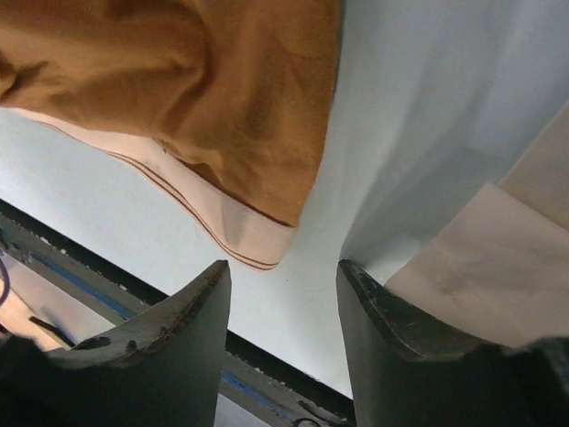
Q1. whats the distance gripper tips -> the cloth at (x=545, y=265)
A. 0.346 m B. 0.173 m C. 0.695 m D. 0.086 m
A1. D

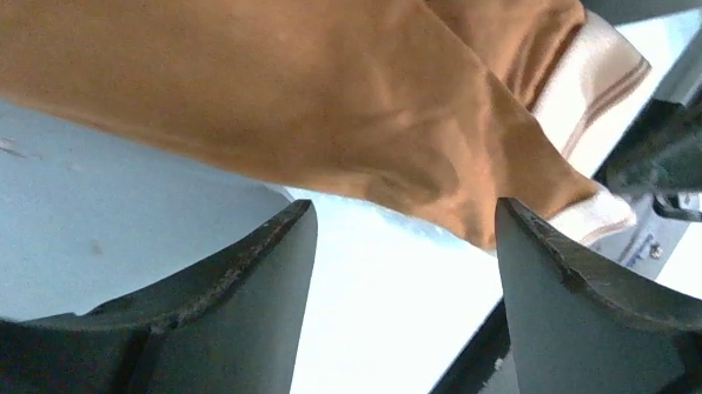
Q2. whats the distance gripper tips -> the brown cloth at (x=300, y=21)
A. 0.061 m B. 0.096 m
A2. A

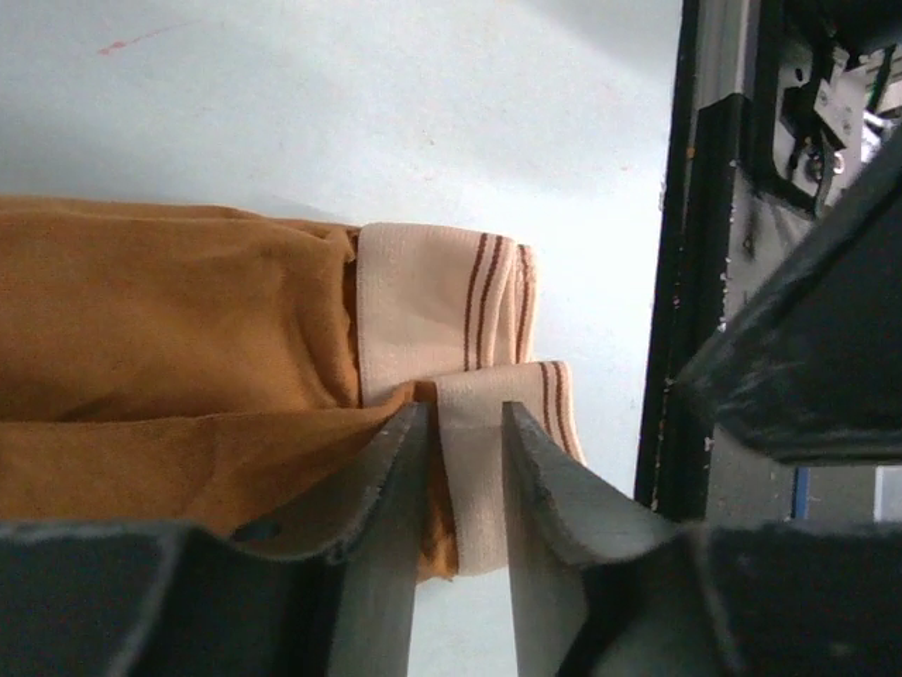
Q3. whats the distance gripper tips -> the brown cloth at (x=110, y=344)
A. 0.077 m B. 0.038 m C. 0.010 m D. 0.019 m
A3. A

